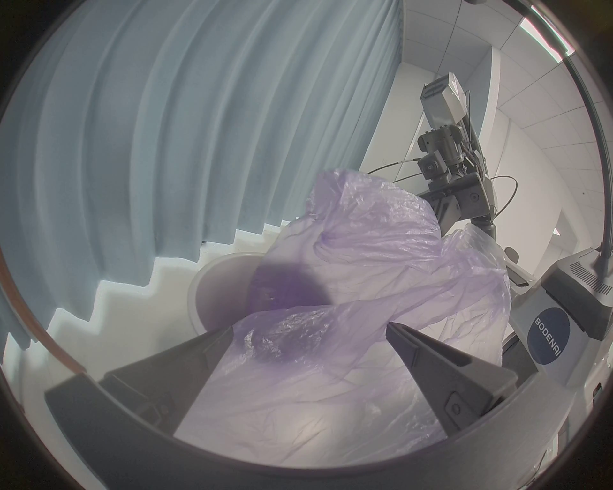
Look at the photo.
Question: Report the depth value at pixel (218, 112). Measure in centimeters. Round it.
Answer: 31 cm

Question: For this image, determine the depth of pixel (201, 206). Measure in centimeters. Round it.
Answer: 42 cm

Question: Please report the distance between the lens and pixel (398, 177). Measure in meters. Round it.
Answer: 2.21 m

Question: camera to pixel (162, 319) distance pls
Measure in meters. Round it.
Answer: 0.32 m

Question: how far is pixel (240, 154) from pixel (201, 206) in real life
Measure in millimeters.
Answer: 222 mm

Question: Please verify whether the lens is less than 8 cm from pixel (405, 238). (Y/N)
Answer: N

